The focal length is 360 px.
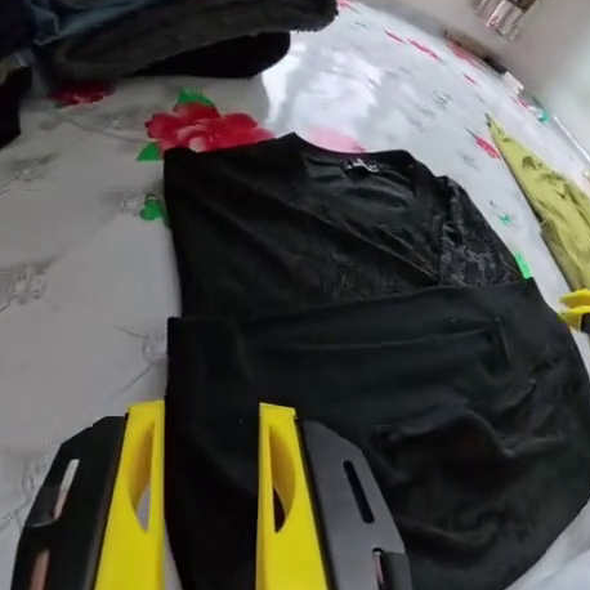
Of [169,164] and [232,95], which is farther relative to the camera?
[232,95]

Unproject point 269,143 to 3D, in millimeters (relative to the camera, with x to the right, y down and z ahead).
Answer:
(-19, -147, 347)

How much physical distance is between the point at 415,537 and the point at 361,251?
22.2 centimetres

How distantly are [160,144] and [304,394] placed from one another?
25.3 cm

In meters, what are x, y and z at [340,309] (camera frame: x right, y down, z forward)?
(0.033, 0.010, 0.267)

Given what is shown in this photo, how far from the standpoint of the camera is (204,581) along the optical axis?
0.463 ft

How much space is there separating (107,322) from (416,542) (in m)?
0.250

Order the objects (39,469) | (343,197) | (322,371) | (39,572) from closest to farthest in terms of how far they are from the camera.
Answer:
(39,572) → (39,469) → (322,371) → (343,197)

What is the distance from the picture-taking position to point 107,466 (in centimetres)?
7.5

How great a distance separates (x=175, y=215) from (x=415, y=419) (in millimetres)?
229

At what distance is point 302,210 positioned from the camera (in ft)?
1.023

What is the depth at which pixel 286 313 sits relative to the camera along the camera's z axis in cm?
24.7

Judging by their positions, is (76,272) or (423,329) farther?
(423,329)

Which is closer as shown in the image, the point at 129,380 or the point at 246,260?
the point at 129,380

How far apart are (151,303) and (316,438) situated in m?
0.160

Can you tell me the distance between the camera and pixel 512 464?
0.260m

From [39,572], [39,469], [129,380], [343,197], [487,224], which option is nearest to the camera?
[39,572]

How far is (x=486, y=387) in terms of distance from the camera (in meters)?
0.300

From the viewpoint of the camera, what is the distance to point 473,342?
0.319 m

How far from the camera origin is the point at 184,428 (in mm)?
188

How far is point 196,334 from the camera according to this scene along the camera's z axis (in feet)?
0.707

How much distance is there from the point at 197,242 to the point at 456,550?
286 millimetres

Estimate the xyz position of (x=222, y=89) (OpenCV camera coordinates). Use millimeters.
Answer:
(-73, -249, 407)
